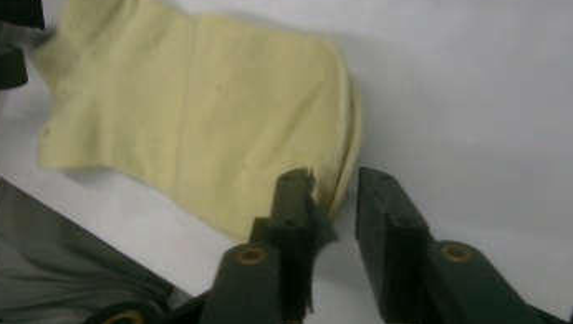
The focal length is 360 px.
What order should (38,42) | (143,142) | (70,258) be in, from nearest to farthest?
(143,142), (38,42), (70,258)

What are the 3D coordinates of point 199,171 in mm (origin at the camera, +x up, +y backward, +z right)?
(-4, -151, -36)

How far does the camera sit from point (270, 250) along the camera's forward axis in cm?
7.1

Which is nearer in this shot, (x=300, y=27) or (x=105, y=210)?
(x=300, y=27)

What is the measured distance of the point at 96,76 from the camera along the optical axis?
0.608 ft

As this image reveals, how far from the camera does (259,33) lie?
0.475ft

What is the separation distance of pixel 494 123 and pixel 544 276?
0.048 metres

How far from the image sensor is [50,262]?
302 mm

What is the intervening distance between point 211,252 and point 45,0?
0.581 ft

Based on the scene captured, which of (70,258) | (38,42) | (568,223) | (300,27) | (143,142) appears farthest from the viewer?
(70,258)

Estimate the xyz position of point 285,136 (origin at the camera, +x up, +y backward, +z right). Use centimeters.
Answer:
(0.9, -13.2, 0.0)

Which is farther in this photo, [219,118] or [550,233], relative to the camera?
[219,118]

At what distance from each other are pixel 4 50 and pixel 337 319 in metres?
0.170

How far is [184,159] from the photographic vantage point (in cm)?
15.8

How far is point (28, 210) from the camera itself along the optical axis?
1.009 ft

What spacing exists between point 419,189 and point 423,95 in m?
0.032

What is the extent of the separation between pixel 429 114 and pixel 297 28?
0.062 metres

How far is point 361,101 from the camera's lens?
0.416 ft

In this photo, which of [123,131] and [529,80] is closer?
[529,80]

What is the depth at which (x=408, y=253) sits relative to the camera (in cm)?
7.2

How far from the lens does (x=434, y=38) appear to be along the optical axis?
121 mm

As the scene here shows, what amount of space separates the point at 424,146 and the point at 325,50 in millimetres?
51

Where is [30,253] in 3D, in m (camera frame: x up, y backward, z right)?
(-0.078, -0.307, -0.215)
